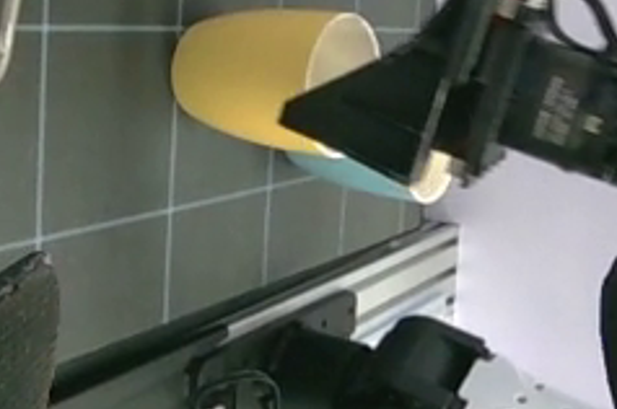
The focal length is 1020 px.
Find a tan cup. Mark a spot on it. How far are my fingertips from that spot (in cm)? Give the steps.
Where the fingertips would meet: at (326, 259), depth ≈ 14.9 cm
Tan cup: at (239, 63), depth ≈ 56.8 cm
Ahead = object depth − fingertip depth = 56.8 − 14.9 = 41.9 cm
Right of the fingertips ≈ -5.8 cm
Down from the fingertips ≈ -5.8 cm
Total distance = √(ahead² + right² + down²) = √(41.9² + (-5.8)² + (-5.8)²) = 42.7 cm
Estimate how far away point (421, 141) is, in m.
0.462
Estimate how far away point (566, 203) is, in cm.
93.6
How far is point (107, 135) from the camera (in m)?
0.557
